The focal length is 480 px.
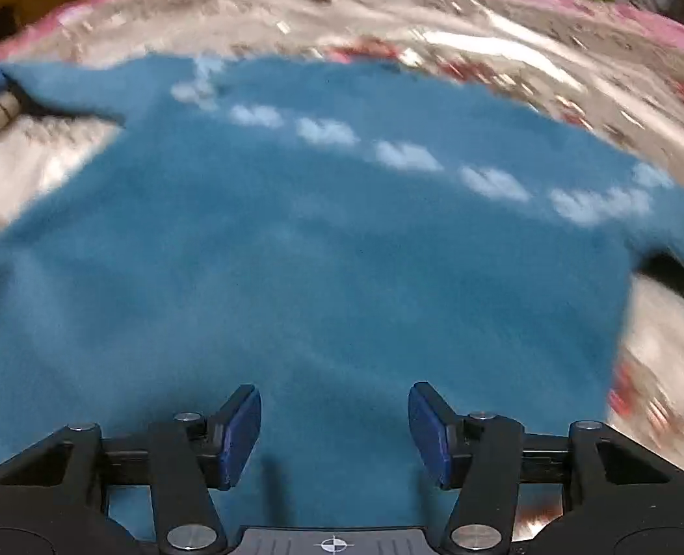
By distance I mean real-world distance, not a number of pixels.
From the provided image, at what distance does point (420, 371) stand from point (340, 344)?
0.146 ft

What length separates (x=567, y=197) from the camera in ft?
1.109

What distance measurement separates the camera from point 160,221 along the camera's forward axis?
0.316 m

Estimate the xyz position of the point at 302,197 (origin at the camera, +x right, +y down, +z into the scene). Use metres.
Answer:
(-0.028, -0.055, 0.331)

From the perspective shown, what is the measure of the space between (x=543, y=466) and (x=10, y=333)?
0.977ft

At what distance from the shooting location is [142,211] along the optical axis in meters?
0.322

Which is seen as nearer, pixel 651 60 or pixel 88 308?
pixel 88 308

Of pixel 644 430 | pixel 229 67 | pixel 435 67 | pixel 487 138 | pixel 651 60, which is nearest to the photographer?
pixel 644 430

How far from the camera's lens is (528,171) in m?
0.367

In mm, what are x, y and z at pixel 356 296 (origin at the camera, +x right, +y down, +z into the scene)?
(8, 11, 275)

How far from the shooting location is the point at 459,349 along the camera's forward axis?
25.1cm

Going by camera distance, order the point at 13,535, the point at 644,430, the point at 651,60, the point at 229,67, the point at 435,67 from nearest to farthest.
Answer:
the point at 13,535 < the point at 644,430 < the point at 229,67 < the point at 435,67 < the point at 651,60

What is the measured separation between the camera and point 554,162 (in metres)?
0.375

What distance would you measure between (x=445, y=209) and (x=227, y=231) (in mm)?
148

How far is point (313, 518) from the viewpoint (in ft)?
0.626

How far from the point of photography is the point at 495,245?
0.302 m

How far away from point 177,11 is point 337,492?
0.870m

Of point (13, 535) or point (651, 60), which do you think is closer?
point (13, 535)

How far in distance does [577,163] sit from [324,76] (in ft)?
0.887

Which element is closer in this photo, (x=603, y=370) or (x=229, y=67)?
(x=603, y=370)

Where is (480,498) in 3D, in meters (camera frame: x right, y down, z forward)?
(0.021, 0.033, 0.066)

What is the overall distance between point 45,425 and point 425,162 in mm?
323

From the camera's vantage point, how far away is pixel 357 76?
484 mm
